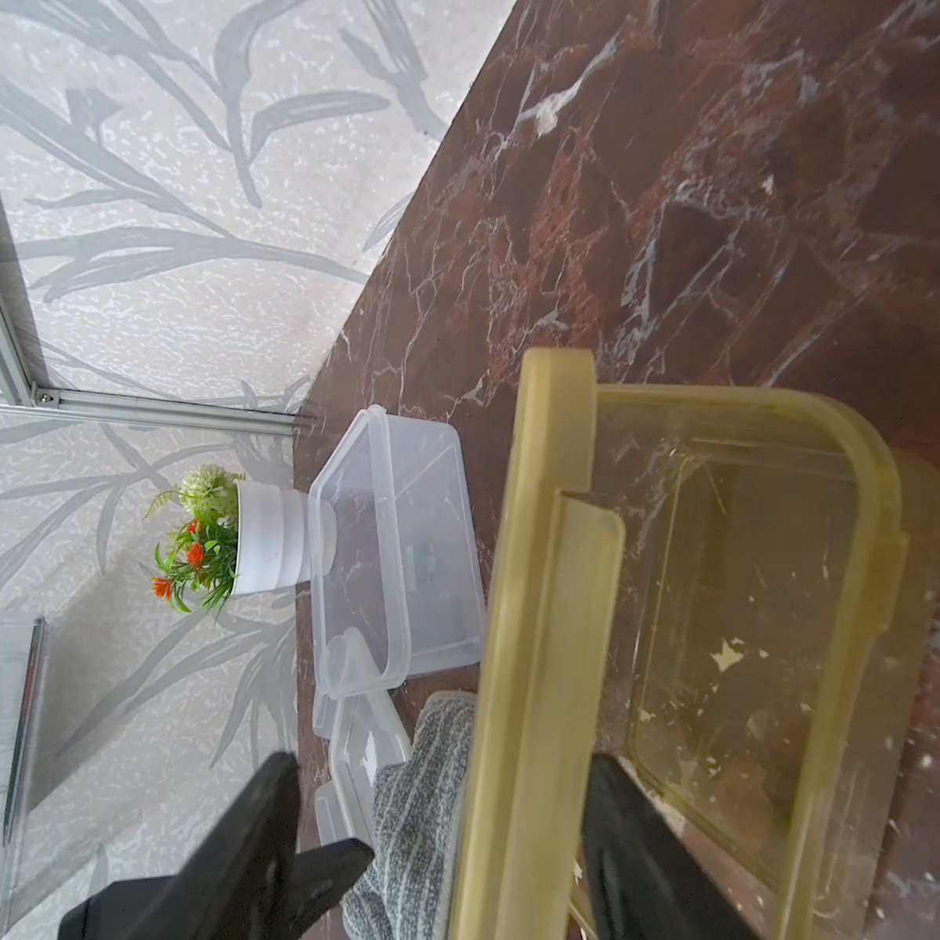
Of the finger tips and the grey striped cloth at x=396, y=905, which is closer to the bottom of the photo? The grey striped cloth at x=396, y=905.
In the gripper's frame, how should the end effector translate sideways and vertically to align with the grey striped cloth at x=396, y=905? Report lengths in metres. Left by 0.020 m; down by 0.221 m.
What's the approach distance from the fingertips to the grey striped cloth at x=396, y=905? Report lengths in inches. 3.5 in.
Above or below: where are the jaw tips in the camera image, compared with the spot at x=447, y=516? Below.
